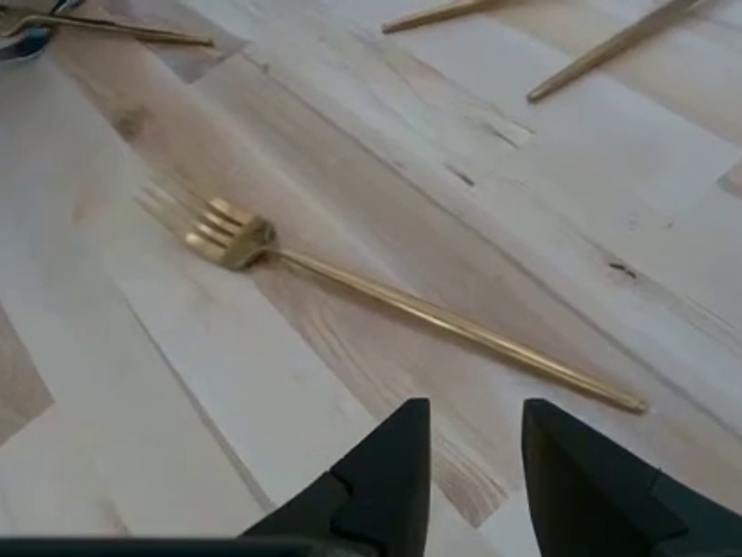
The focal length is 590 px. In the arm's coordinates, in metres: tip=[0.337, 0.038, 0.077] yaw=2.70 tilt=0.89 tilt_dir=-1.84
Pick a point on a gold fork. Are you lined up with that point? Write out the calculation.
Gold fork: pixel (400, 303)
Where the gripper would land if lowered vertically: (514, 514)
Error right in the picture ≈ -0.036 m
Error up in the picture ≈ 0.077 m
Picture right, in the arm's axes = (cos(yaw), sin(yaw)) = (cos(2.70), sin(2.70)) = (-0.904, 0.427)
Picture up, in the arm's axes = (-sin(yaw), cos(yaw)) = (-0.427, -0.904)
Move = error right × picture right + error up × picture up = -0.036 × (-0.904, 0.427) + 0.077 × (-0.427, -0.904) = (0.000, -0.085) m
New position = tip + move = (0.337, 0.038) + (0.000, -0.085) = (0.337, -0.047) m
Length of the move = √(0.000² + (-0.085)²) = 0.085 m
Lined up (within 0.02 m)? 0.085 ≥ 0.02, so no
